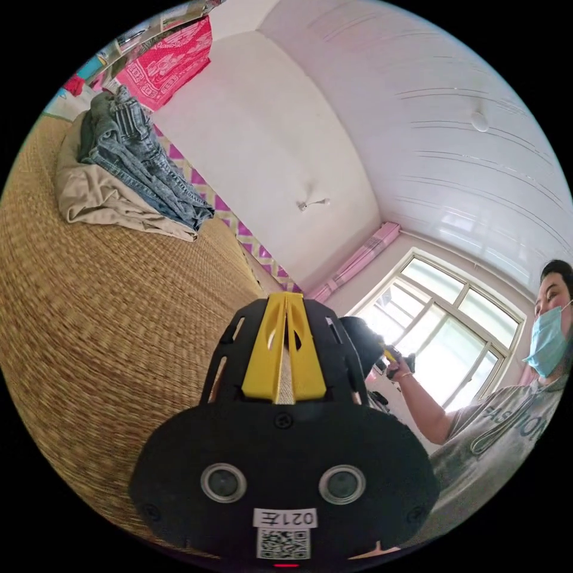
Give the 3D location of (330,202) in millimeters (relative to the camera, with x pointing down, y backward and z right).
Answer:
(-1290, -2236, 622)

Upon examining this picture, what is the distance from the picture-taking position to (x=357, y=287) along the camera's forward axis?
2.473 metres

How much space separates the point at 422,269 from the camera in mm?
2196

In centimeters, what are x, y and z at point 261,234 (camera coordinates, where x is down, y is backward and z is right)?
(-73.8, -214.5, -35.6)

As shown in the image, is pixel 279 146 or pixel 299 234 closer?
pixel 279 146

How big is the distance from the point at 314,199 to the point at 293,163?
575mm

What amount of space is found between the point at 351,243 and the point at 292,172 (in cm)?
152.3

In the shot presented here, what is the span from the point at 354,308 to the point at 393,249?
1248 mm

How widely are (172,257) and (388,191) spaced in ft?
9.698

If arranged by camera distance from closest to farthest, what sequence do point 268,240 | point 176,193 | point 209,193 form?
point 176,193, point 209,193, point 268,240

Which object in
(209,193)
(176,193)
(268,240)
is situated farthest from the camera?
(268,240)

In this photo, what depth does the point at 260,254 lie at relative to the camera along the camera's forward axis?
7.354 ft

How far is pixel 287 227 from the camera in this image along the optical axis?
2.222 m

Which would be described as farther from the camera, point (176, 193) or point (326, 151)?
point (326, 151)

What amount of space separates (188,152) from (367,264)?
2.955 meters

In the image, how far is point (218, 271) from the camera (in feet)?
1.635

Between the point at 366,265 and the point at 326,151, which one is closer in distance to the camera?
the point at 326,151

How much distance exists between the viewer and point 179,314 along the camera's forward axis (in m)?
0.211

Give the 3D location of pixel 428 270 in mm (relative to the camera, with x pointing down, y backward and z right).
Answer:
(-327, -2123, 2236)

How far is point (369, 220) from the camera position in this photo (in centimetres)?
262.2

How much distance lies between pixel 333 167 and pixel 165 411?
2.721 meters

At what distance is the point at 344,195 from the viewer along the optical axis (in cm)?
223.8

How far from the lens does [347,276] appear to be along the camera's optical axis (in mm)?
2588
